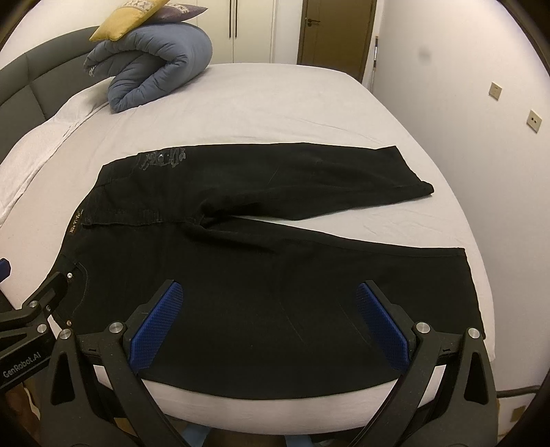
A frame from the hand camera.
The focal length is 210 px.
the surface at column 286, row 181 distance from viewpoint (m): 0.44
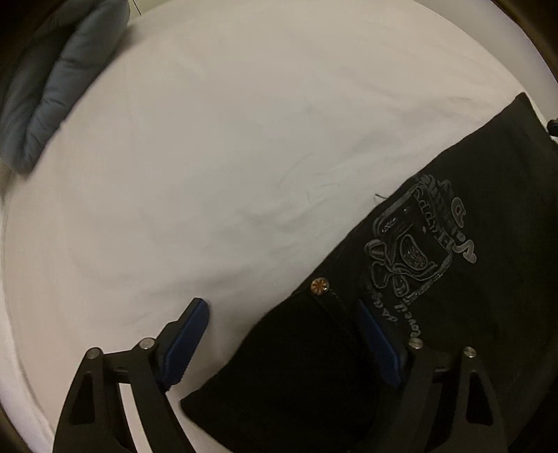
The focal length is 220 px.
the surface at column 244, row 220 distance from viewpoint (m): 0.13
